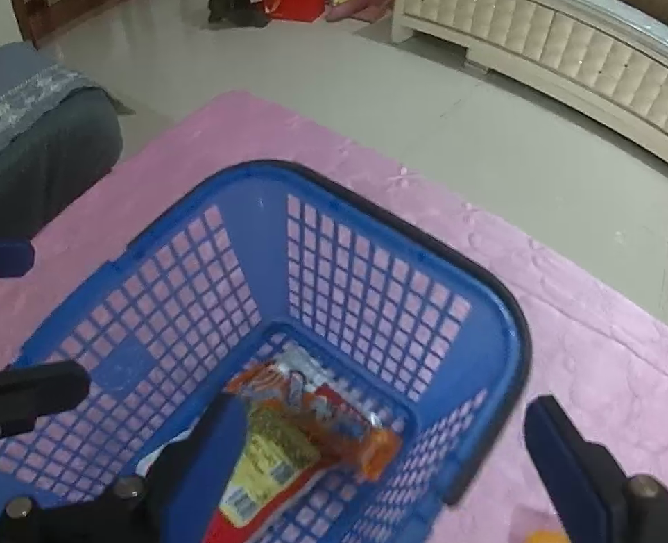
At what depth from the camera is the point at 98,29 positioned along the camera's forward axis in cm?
183.9

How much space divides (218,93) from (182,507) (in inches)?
56.85

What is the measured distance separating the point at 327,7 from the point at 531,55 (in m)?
0.935

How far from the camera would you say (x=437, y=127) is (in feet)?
3.836

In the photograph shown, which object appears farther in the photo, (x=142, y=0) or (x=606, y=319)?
(x=142, y=0)

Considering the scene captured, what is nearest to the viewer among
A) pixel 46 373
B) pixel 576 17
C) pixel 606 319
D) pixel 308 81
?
pixel 46 373

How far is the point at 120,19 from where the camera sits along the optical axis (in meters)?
1.886

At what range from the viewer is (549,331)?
300 mm

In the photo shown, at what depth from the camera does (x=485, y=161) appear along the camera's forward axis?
1.086 meters

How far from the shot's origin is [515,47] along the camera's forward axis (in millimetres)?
1203

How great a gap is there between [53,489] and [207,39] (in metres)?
1.820

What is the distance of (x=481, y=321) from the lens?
17.9cm

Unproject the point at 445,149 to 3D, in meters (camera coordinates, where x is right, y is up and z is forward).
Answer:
(0.303, 0.340, 1.112)

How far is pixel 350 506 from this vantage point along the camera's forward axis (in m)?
0.236

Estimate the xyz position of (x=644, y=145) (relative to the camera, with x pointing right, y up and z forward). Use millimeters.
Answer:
(1023, 440, 1097)

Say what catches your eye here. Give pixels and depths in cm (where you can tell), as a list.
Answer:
- grey cushioned seat (1, 133)
- orange snack packet (327, 422): 23.7 cm
- blue plastic basket (494, 314): 17.2 cm

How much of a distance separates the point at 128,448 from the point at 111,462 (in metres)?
0.017

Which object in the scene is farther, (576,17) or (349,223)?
(576,17)
